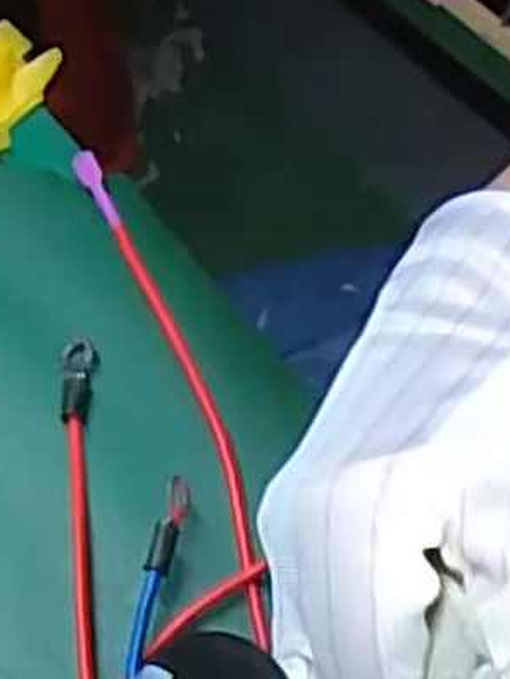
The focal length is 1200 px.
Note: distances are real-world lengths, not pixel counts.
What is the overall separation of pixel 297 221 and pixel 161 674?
1.14 meters

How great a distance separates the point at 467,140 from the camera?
1.30m

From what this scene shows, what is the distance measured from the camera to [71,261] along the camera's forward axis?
0.39 metres

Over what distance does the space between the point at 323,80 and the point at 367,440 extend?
112.8 cm

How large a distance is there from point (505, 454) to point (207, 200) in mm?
1094

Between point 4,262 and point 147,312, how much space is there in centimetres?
5.4

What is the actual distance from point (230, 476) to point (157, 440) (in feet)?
0.08

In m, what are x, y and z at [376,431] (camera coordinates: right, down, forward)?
(0.026, 0.020, 0.267)

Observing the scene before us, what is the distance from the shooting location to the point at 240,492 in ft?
1.12

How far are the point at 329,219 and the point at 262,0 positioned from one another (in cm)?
31.1

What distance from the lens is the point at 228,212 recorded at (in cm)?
133.9

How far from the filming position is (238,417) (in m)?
0.35

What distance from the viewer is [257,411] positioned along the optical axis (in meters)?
0.36

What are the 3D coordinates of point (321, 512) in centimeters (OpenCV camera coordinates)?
(1.4, 3.8, 26.1)

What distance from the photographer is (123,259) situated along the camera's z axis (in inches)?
15.06

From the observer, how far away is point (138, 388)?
36.2 cm

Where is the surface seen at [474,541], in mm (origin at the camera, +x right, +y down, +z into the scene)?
(46, 43, 258)

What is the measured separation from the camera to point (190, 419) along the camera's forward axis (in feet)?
1.16
